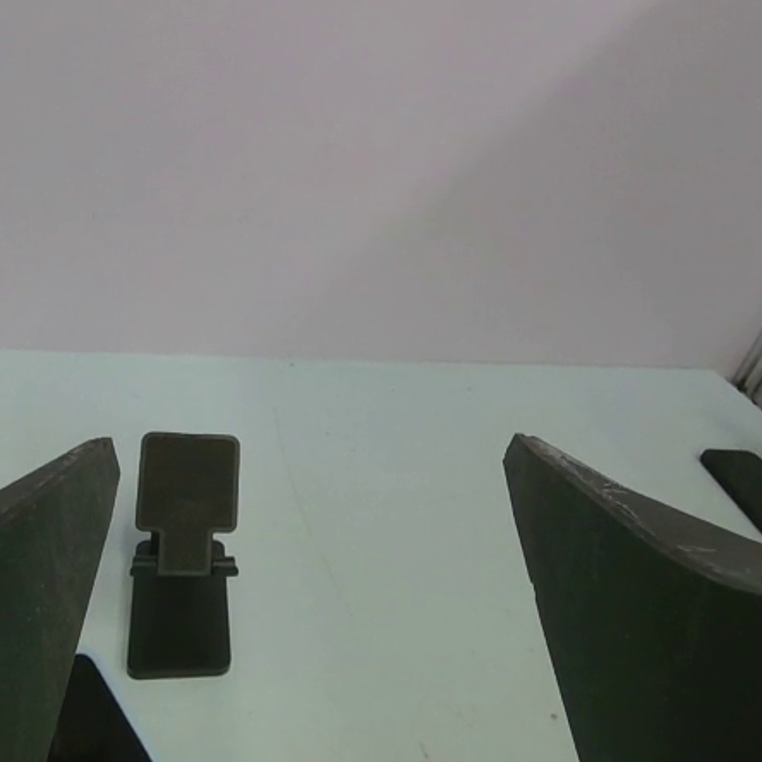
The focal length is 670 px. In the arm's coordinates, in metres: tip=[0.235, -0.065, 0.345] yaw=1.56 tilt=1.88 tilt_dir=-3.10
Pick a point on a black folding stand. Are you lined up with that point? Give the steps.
Black folding stand: pixel (179, 637)
Where the gripper would land if lowered straight down: below the picture
Gap right in the picture ≈ -0.045 m
Gap up in the picture ≈ 0.172 m
Picture right, in the arm's axes = (cos(yaw), sin(yaw)) = (cos(1.56), sin(1.56)) = (0.011, 1.000)
Picture up, in the arm's axes = (-sin(yaw), cos(yaw)) = (-1.000, 0.011)
Move = gap right × picture right + gap up × picture up = -0.045 × (0.011, 1.000) + 0.172 × (-1.000, 0.011) = (-0.172, -0.043) m
Goal = tip + move = (0.235, -0.065) + (-0.172, -0.043) = (0.063, -0.108) m
Length of the move = √((-0.172)² + (-0.043)²) = 0.177 m
Lined up (within 0.02 m)? 0.177 ≥ 0.02, so no
